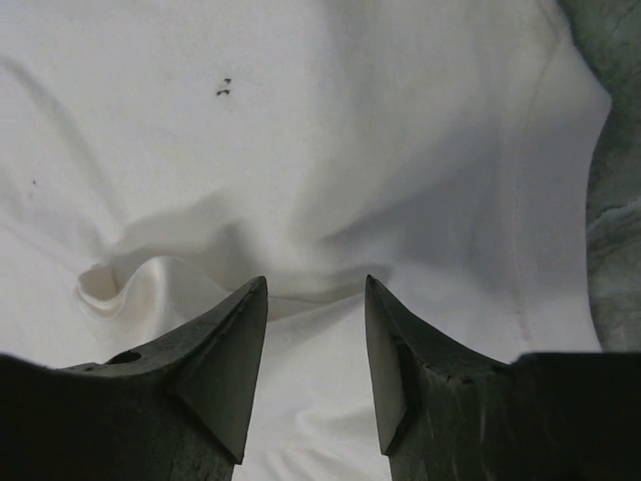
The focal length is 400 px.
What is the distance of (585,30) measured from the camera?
0.386ft

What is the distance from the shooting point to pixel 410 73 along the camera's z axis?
137mm

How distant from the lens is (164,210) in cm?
19.2

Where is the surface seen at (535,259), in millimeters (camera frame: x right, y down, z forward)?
(77, 8, 145)

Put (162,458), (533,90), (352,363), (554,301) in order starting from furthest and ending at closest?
(352,363) → (554,301) → (533,90) → (162,458)

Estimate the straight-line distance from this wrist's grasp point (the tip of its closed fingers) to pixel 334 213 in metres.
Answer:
0.03

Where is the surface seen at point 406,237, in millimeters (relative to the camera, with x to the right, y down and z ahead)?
(31, 0, 159)

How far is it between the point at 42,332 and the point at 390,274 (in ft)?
0.79

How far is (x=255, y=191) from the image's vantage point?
6.79 inches

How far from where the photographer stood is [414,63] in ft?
0.44

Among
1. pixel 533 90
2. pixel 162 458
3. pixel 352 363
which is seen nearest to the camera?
pixel 162 458

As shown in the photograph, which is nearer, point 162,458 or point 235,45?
point 162,458

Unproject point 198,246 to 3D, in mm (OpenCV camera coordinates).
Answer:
(-64, 4, 193)

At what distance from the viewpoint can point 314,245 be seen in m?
0.17

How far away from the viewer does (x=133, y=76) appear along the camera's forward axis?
17.1 centimetres

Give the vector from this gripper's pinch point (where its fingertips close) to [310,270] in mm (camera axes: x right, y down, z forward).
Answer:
(-3, -4, 29)

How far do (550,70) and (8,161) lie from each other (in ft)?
0.86

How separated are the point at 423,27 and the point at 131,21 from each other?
12.0cm

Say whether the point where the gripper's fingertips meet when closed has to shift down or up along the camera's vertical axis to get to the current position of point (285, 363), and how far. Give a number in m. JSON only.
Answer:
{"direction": "down", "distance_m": 0.046}

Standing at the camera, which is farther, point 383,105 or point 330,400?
point 330,400

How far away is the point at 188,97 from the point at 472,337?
15.7cm

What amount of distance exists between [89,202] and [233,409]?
159mm

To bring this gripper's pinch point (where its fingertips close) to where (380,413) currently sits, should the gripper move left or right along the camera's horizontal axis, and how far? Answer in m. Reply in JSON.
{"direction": "right", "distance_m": 0.019}

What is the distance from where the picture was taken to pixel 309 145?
157mm

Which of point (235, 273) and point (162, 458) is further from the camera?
point (235, 273)

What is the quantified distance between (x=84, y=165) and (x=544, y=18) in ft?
0.68

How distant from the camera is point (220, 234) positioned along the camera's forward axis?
0.19 meters
